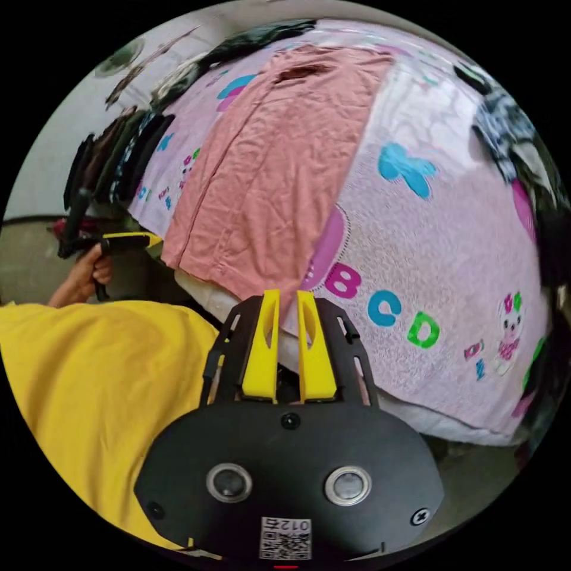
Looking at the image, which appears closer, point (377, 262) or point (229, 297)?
point (377, 262)

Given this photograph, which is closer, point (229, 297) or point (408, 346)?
point (408, 346)

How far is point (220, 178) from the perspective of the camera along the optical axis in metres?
0.250

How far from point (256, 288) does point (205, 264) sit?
10.9cm

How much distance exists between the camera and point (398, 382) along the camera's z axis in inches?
7.04

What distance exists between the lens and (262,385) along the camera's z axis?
0.060 meters

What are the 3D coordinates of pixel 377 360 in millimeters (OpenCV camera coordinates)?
(127, 95, 196)

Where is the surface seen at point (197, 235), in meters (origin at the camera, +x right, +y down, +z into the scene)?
(-0.163, -0.104, 0.274)

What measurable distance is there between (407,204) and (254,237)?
0.734ft

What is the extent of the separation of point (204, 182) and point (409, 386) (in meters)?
0.493

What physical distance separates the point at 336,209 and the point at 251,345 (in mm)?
202

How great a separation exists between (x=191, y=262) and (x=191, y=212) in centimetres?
10.5

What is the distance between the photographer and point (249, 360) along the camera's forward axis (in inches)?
2.74

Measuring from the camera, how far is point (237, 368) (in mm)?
65

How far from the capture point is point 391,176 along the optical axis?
0.169m

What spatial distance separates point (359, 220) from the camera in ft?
0.636

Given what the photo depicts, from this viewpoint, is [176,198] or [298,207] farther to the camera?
[176,198]

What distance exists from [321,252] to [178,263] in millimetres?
286

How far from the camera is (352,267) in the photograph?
206mm

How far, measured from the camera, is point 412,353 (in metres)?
0.175

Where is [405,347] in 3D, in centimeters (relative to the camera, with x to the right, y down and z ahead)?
(16.0, 7.5, 18.0)
